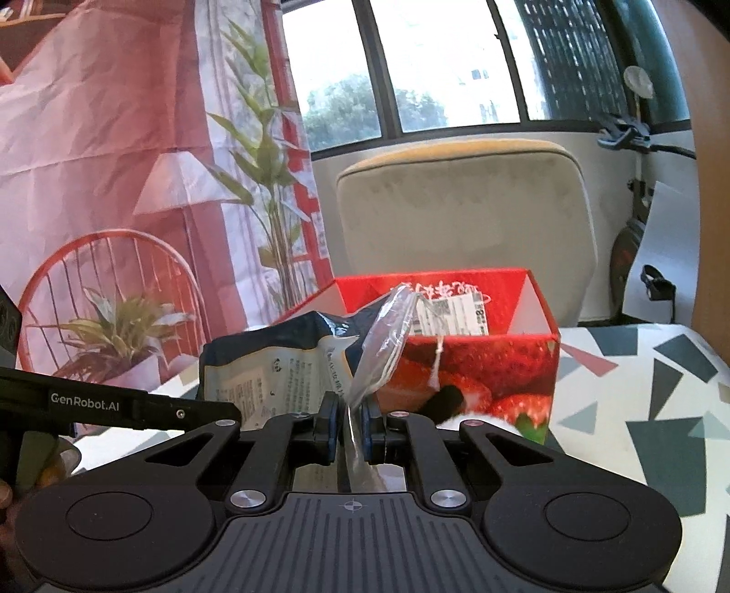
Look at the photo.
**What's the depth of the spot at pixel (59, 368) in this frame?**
425mm.

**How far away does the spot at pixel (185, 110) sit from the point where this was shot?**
607mm.

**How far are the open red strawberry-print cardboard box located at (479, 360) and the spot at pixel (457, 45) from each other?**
2095mm.

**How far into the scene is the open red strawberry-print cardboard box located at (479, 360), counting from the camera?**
289mm.

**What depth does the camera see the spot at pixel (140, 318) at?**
578mm.

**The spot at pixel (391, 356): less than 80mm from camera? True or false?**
False.

